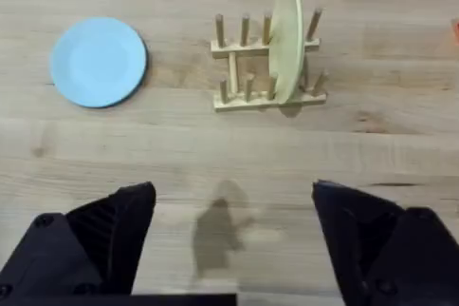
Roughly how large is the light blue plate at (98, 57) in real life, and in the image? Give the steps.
Physical size ~ 11.5 cm
Edges: (50, 62), (145, 62)
Size in pixels = 145 - 50 = 95 px
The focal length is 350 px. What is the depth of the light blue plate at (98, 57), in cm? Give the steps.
Depth = focal length * physical size / size in pixels = 350 * 11.5 / 95 = 42.4 cm
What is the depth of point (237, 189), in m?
0.387
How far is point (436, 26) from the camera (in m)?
0.415
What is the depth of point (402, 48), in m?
0.411
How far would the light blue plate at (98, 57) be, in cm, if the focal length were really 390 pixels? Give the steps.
Depth = focal length * physical size / size in pixels = 390 * 11.5 / 95 = 47.2 cm
